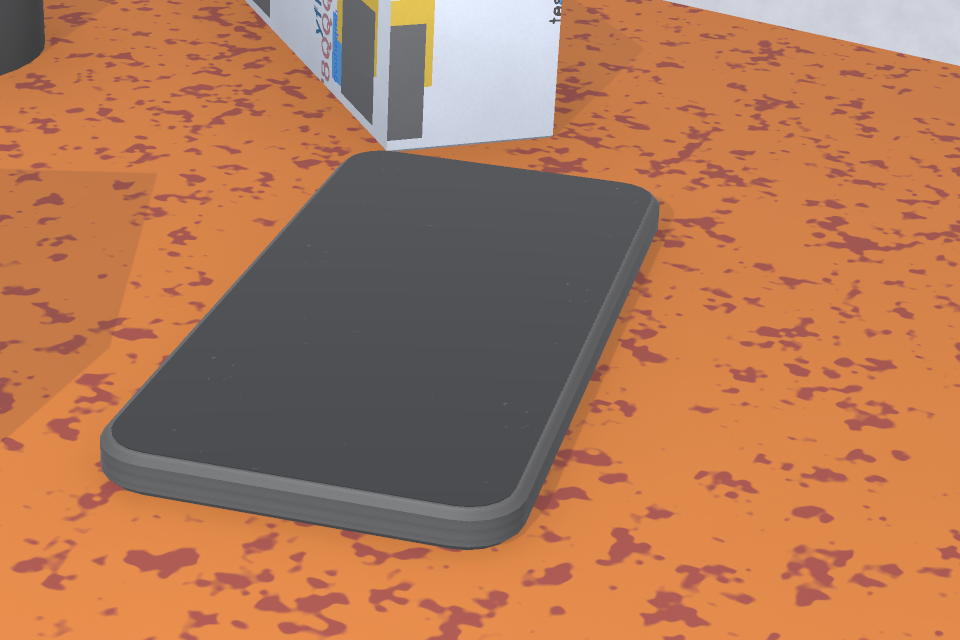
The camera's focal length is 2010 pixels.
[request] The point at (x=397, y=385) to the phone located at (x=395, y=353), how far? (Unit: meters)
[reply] 0.013 m.
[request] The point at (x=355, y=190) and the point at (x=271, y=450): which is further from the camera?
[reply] The point at (x=355, y=190).
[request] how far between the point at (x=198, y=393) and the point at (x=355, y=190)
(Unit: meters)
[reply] 0.103 m.
